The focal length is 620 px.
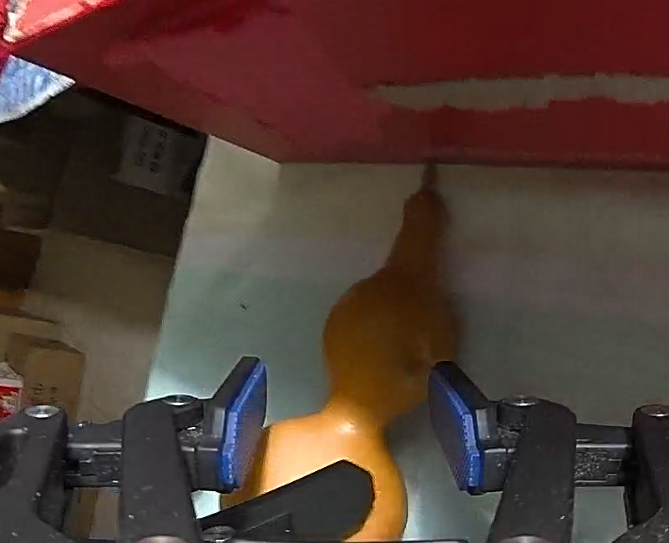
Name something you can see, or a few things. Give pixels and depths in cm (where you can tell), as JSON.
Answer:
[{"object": "gourd", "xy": [382, 330], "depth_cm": 17.7}, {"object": "red box", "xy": [599, 27]}]

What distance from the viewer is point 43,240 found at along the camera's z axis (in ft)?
7.606

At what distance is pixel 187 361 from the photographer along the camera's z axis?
0.965 ft

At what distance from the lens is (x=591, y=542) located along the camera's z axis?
151mm

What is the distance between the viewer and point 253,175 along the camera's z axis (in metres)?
0.285

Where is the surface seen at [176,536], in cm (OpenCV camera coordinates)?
(-1.7, 2.9, 6.1)

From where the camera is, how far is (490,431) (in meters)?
0.097

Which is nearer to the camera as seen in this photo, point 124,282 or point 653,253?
point 653,253

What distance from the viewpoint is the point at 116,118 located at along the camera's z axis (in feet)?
3.936

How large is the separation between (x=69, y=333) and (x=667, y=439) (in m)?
2.188

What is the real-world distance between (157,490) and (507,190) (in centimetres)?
15.5

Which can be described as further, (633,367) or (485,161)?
(485,161)

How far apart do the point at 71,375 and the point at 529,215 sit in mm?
1996

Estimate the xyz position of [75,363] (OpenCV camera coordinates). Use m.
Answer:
(-0.854, 0.316, 1.925)

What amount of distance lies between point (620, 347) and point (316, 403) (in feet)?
0.379

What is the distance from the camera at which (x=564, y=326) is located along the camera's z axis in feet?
0.570

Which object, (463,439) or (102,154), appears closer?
(463,439)

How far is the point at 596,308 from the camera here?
0.168 m
